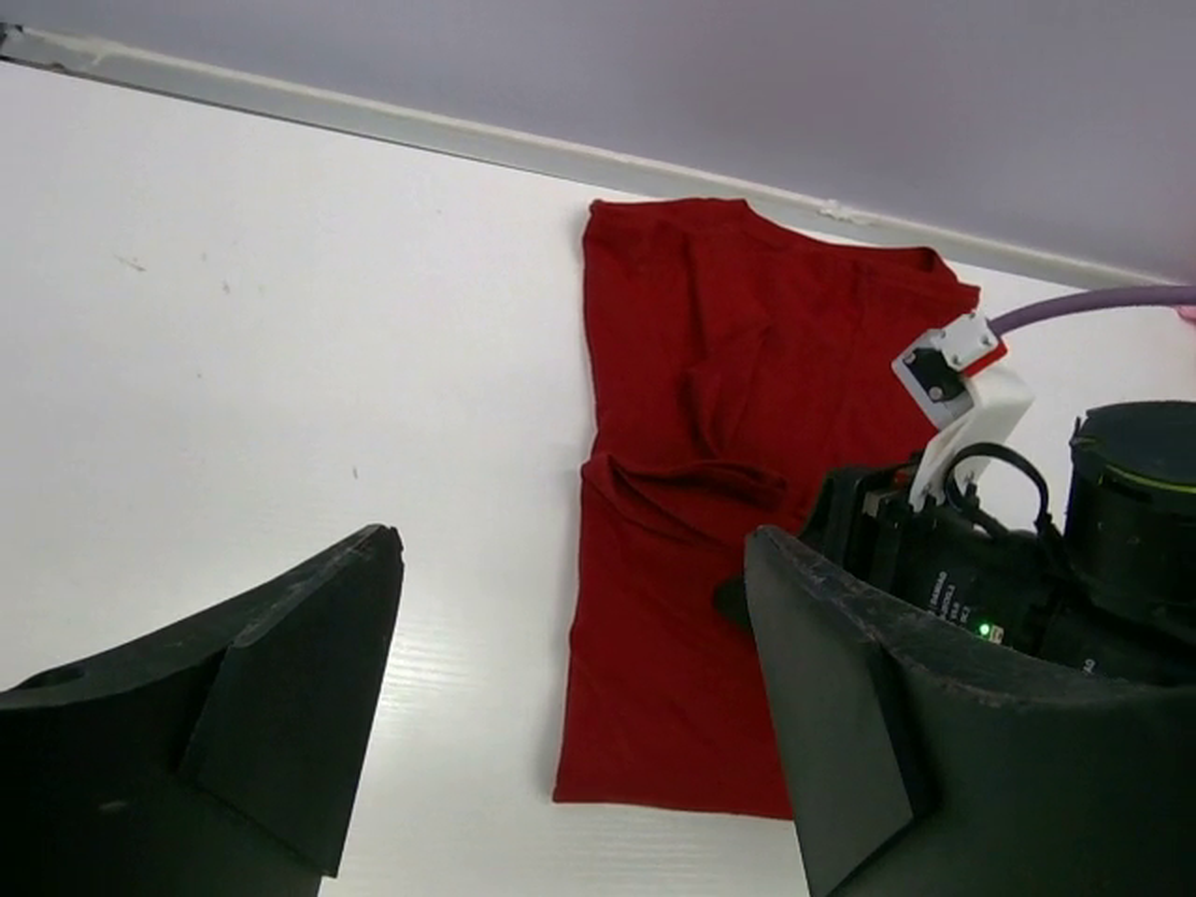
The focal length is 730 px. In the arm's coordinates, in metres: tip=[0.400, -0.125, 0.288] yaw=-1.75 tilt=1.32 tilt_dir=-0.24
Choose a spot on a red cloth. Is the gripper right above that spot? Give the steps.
Red cloth: at (744, 337)
Where the gripper would land: (481, 693)
Offset right in the image ≈ 0.156 m
Offset up in the image ≈ 0.226 m
Image right, in the arm's axes = (cos(yaw), sin(yaw)) = (cos(-1.75), sin(-1.75)) = (-0.178, -0.984)
Image up, in the arm's axes = (-sin(yaw), cos(yaw)) = (0.984, -0.178)
Move = offset right · image right + offset up · image up = 0.156 · (-0.178, -0.984) + 0.226 · (0.984, -0.178) = (0.195, -0.194) m
New position = tip + move = (0.400, -0.125) + (0.195, -0.194) = (0.595, -0.319) m
Distance to move = √(0.195² + (-0.194)²) = 0.275 m
Lined up (within 0.02 m)? 0.275 ≥ 0.02, so no
